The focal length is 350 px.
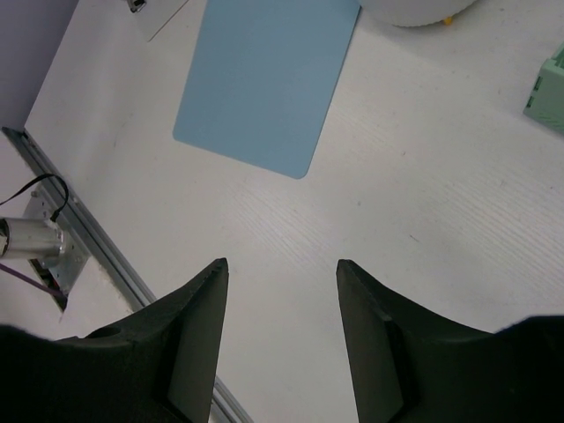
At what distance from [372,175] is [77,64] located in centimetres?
56.6

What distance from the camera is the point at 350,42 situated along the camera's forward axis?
0.36 meters

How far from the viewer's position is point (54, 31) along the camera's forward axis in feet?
2.12

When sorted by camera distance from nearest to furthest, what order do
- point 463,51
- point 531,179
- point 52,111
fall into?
point 531,179 < point 463,51 < point 52,111

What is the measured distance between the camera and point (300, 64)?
1.280 ft

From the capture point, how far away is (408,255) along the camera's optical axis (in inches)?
12.77

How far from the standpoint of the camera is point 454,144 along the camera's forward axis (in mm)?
313

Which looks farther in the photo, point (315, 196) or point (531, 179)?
point (315, 196)

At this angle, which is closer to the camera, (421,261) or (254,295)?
(421,261)

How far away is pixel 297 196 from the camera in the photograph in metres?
0.38

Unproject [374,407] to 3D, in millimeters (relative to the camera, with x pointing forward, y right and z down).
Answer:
(85, 22, 48)

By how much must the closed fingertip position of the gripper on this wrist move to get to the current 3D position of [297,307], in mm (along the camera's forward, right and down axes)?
(224, 14, 77)

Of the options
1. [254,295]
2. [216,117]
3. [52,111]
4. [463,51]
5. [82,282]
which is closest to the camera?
[463,51]

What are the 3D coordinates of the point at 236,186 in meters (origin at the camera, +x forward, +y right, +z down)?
(0.421, -0.060, -0.033)

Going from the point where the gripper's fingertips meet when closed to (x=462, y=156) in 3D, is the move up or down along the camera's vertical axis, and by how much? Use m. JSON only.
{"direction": "up", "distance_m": 0.075}

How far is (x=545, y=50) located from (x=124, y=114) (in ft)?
1.72

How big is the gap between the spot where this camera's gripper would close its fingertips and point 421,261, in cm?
21.3

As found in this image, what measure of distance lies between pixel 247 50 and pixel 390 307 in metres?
0.41

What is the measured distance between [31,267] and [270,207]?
0.50 metres

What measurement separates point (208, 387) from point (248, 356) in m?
0.31

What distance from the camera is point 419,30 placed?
0.33 meters

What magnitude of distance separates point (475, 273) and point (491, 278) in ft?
0.04

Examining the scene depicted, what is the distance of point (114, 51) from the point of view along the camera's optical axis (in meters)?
0.55

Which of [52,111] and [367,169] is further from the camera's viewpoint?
[52,111]

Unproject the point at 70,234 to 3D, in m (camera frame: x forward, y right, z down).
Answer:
(0.557, -0.351, 0.034)

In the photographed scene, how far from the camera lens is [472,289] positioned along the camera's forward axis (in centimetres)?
29.8

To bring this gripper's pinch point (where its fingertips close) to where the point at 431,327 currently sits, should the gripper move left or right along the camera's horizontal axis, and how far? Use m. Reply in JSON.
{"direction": "right", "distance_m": 0.033}
